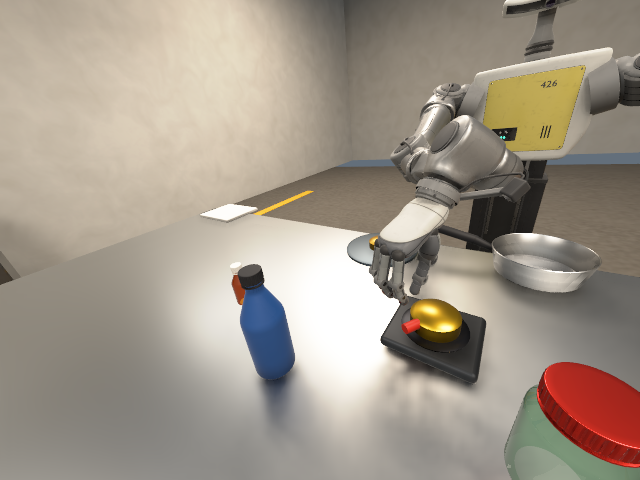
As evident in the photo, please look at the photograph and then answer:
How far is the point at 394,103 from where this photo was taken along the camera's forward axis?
22.159ft

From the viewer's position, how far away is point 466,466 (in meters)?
0.26

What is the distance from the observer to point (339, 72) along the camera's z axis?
22.414ft

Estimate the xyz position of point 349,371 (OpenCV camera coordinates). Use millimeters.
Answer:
(45, 202, 369)

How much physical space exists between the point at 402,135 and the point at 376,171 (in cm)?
191.2

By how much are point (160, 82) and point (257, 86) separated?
72.81 inches

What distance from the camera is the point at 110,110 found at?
313.0 centimetres

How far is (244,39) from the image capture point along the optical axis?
4.42 m

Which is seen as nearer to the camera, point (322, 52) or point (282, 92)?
point (282, 92)

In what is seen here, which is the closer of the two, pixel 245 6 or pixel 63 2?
pixel 63 2

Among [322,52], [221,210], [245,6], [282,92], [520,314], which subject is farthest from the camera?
[322,52]

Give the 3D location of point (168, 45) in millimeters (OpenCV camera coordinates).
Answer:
(-2214, -2843, 3514)

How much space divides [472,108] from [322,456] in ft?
3.30

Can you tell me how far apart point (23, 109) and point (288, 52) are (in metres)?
4.57

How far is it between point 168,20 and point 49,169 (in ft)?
8.60

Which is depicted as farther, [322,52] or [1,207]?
[322,52]

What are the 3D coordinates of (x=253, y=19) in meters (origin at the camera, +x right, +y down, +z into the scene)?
(-1.245, -4.127, 4.499)

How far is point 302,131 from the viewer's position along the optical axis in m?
6.03

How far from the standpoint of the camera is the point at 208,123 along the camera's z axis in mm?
4156

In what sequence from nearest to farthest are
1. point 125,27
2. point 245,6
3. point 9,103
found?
1. point 9,103
2. point 125,27
3. point 245,6

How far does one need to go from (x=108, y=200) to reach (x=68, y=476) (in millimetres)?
4013

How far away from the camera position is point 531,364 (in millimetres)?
345

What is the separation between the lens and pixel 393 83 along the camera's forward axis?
6567 mm
